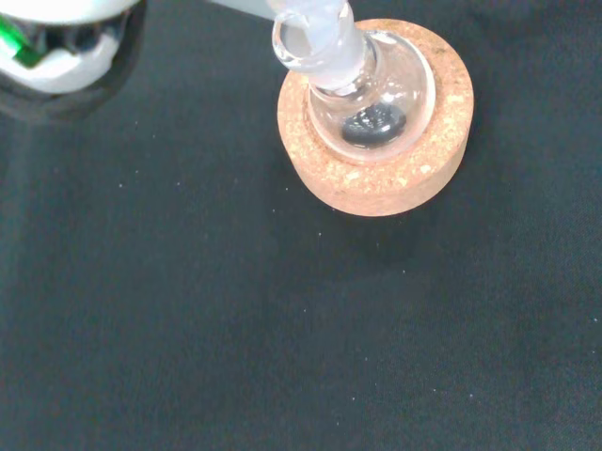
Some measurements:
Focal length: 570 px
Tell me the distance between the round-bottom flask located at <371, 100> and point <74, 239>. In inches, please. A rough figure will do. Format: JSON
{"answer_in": 6}
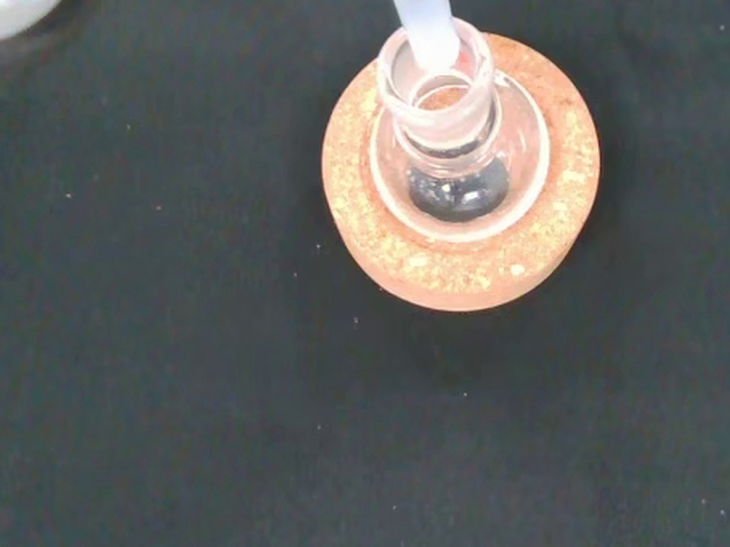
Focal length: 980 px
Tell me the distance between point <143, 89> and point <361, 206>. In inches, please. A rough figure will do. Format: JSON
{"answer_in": 4}
